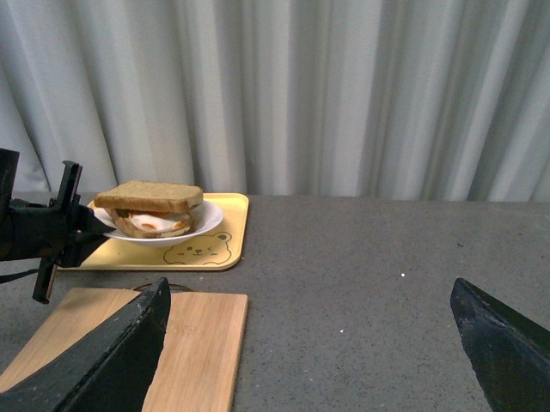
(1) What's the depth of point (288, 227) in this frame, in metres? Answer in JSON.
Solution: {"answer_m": 0.619}
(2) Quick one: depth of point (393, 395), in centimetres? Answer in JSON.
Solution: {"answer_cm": 34.3}
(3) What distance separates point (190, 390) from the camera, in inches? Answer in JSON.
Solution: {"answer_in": 13.2}
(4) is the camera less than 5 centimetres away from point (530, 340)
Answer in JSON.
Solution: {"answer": false}
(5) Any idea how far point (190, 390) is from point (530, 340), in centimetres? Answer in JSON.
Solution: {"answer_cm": 33.2}
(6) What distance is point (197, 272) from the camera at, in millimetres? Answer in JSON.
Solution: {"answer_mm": 512}
